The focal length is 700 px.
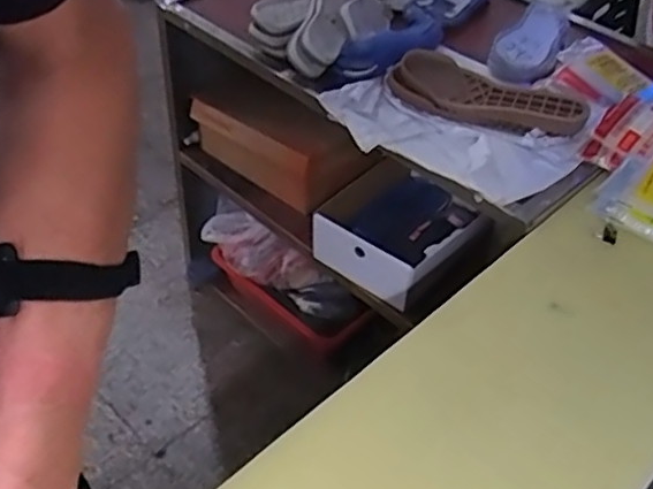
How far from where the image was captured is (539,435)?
0.662m

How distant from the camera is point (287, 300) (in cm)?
147.8

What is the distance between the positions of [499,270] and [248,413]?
833 millimetres

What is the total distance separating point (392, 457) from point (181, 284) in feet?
3.687

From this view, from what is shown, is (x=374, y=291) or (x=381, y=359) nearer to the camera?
(x=381, y=359)

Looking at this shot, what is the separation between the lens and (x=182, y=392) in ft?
5.044

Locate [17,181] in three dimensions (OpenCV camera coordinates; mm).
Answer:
(-152, -31, 350)

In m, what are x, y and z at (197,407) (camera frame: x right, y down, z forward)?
(-0.276, 0.351, 1.513)

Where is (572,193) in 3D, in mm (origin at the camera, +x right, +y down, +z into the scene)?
(318, -65, 898)

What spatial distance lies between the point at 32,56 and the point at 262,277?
3.819ft

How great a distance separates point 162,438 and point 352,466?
889mm

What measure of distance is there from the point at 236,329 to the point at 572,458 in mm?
1082

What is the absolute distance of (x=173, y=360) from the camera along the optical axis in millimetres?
1590

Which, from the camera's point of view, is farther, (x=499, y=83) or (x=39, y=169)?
(x=499, y=83)

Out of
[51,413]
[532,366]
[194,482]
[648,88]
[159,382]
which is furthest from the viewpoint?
[159,382]

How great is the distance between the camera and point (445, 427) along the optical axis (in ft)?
2.243

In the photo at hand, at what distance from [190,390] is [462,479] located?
0.996 metres

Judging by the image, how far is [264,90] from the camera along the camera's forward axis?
51.90 inches

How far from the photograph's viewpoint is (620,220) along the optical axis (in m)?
0.865

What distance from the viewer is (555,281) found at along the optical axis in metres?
0.819

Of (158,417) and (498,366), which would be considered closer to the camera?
(498,366)

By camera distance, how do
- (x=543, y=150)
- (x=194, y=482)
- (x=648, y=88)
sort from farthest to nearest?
(x=194, y=482) → (x=648, y=88) → (x=543, y=150)

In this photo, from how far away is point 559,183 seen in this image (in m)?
0.921
